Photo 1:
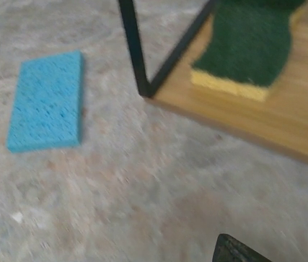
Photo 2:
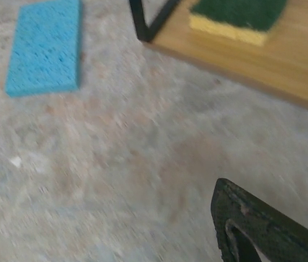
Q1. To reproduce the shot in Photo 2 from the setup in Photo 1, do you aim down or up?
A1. down

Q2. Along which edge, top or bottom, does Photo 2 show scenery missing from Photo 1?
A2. bottom

